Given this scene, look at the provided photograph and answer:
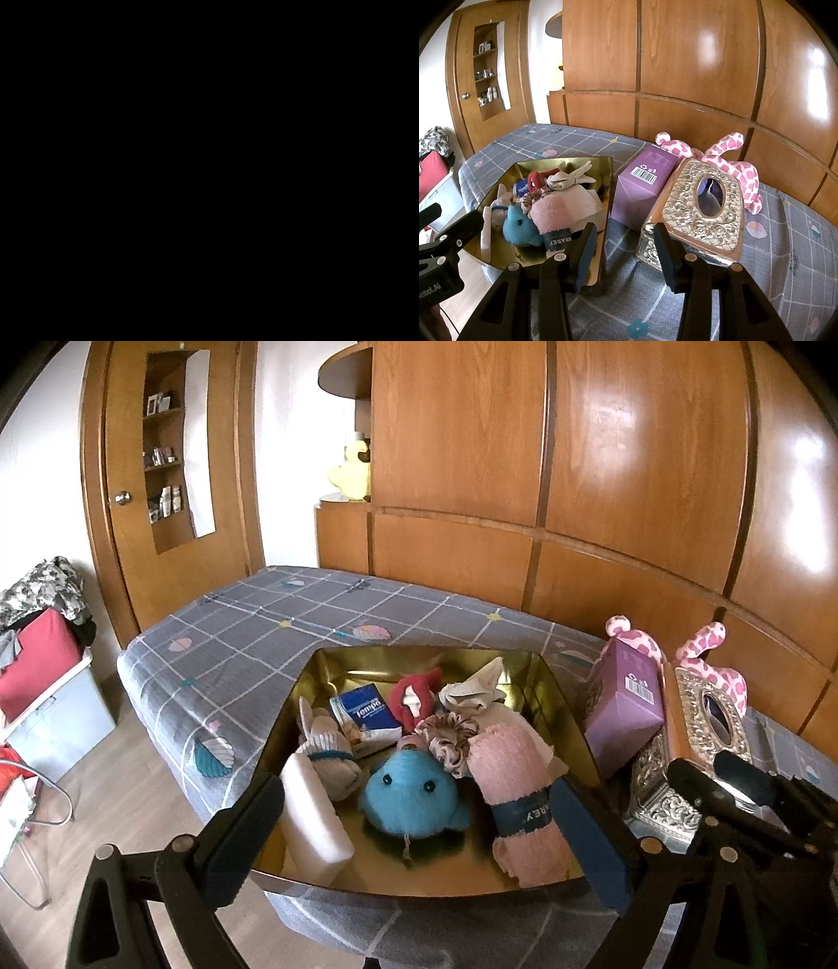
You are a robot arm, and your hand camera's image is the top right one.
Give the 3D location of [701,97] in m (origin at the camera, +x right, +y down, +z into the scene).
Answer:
(0.229, -0.259, 0.401)

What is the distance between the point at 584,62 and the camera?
0.513 meters

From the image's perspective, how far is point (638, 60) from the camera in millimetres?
423

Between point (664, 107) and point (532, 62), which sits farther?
point (532, 62)

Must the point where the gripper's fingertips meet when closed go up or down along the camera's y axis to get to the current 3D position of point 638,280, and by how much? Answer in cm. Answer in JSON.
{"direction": "down", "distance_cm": 10.3}

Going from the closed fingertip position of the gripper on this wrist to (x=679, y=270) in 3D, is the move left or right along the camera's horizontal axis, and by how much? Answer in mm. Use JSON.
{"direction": "right", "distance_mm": 26}

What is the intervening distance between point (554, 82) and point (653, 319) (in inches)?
40.80

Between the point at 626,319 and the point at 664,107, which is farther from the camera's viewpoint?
the point at 664,107

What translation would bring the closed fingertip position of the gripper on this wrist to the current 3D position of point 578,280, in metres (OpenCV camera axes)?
(-0.024, 0.011, -0.063)

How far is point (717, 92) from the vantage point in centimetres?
36.2

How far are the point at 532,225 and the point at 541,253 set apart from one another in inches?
2.02

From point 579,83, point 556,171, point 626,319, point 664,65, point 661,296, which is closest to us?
point 626,319

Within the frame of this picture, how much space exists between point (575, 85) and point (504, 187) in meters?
0.541

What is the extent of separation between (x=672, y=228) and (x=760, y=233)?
0.927ft

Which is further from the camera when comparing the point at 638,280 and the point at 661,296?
the point at 638,280

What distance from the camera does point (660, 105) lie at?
1.593 ft

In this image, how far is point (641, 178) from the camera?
8.88 inches

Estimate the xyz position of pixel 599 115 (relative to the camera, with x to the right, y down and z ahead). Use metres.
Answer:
(-0.109, -0.289, 0.633)

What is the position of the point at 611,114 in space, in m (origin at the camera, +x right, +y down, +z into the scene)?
(-0.054, -0.275, 0.603)

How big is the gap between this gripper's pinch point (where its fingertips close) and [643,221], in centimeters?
12.7

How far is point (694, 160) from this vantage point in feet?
0.839

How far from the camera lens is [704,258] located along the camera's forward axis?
0.139 metres

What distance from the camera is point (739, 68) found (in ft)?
0.923

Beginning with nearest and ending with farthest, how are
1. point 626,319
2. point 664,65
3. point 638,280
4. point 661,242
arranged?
point 661,242 → point 626,319 → point 638,280 → point 664,65

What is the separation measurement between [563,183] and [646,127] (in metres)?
0.390

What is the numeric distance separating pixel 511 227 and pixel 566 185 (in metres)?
0.132

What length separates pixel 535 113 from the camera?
1.723 metres
